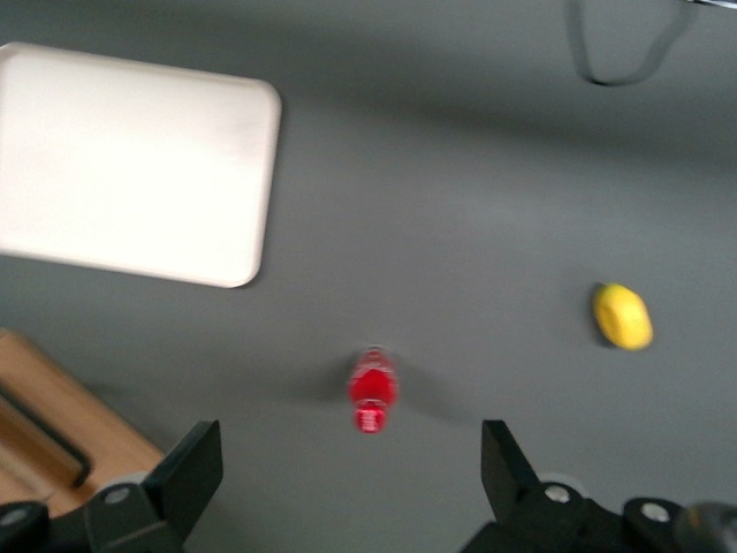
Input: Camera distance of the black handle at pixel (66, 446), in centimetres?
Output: I'd estimate 52.0 cm.
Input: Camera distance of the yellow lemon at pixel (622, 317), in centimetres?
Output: I'd estimate 54.9 cm.
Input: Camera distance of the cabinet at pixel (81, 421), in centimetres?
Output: I'd estimate 56.9 cm.
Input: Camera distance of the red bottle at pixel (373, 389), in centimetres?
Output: I'd estimate 46.4 cm.
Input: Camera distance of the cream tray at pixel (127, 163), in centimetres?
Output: I'd estimate 58.6 cm.
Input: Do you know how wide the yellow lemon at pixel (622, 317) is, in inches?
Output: I'd say 2.5 in.
